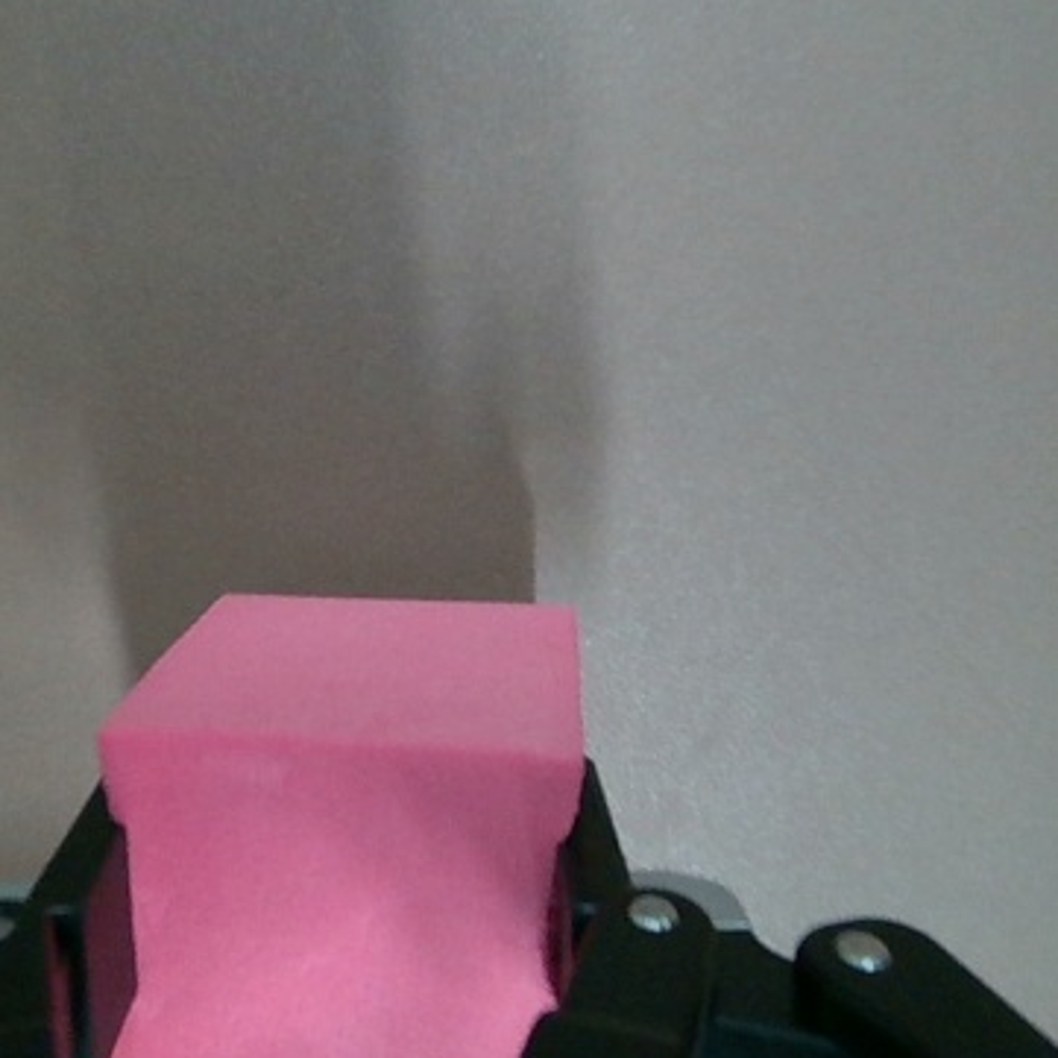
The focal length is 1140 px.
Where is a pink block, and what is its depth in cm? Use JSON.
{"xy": [344, 778], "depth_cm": 13.5}
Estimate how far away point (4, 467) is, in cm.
20.9
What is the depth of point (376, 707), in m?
0.143
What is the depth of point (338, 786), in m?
0.135
